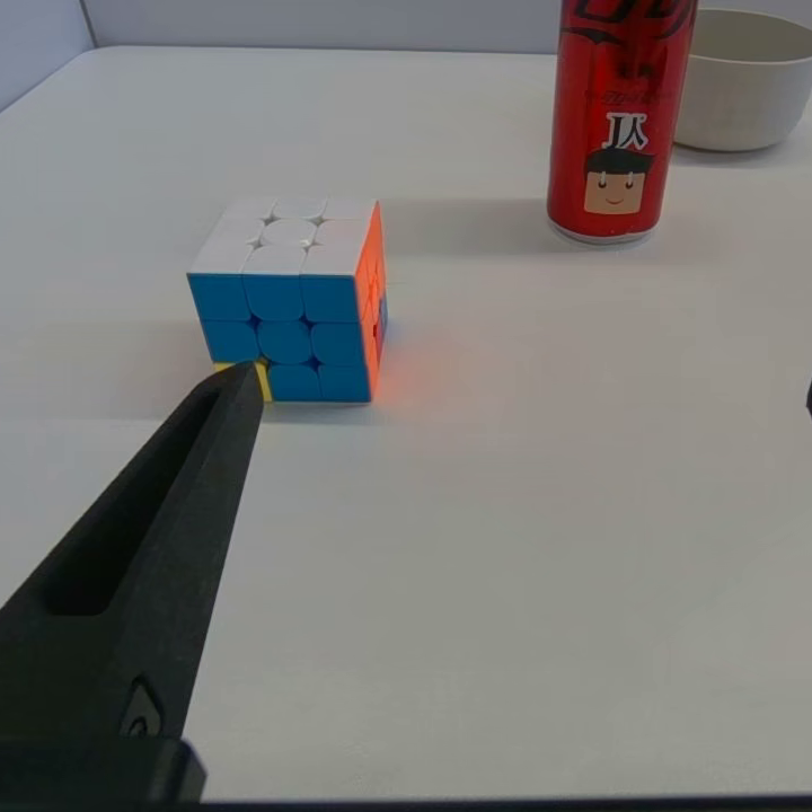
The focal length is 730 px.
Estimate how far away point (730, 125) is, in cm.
42.1
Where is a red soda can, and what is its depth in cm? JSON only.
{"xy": [621, 35], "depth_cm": 29.5}
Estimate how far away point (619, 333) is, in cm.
30.5
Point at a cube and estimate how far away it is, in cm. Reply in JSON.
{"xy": [285, 274], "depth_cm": 23.5}
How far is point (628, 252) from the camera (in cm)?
35.6
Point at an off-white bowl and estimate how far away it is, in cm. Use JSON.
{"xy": [737, 41], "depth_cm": 47.6}
